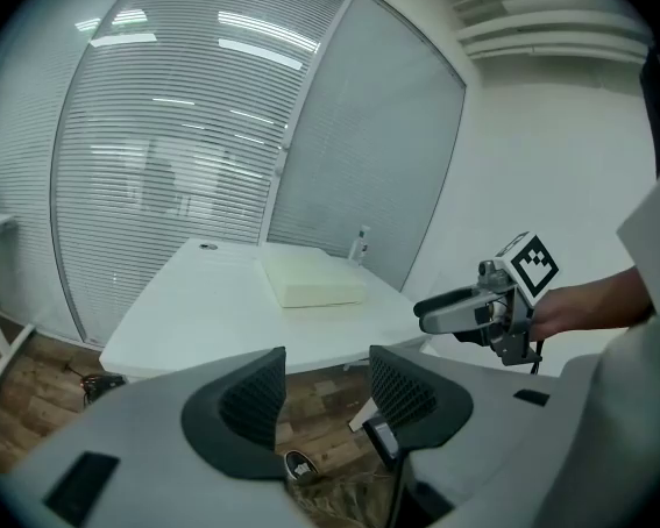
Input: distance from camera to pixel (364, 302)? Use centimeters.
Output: Along the camera's viewing axis, pixel (364, 302) is 53.4 cm out.
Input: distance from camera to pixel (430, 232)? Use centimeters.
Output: Along the camera's viewing axis, pixel (430, 232) is 126.9 cm out.
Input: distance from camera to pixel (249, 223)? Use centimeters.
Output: Along the camera's viewing axis, pixel (249, 223) is 72.4 cm out.
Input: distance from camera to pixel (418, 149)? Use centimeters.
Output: Along the camera's viewing axis, pixel (418, 149) is 95.8 cm out.
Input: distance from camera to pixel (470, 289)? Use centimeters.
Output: Along the camera's viewing axis, pixel (470, 289) is 22.8 cm out.
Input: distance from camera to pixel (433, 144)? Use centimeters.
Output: Along the camera's viewing axis, pixel (433, 144) is 99.7 cm out.
